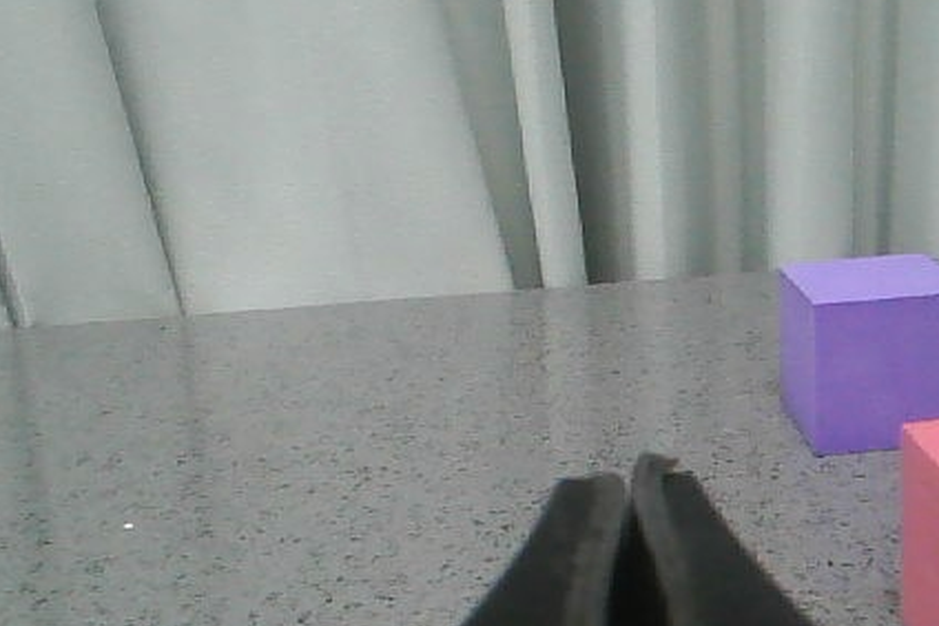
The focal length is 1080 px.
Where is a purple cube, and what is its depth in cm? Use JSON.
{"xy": [878, 330], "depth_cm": 39.5}
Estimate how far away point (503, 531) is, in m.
0.367
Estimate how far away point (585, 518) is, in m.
0.105
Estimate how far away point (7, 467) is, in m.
0.450
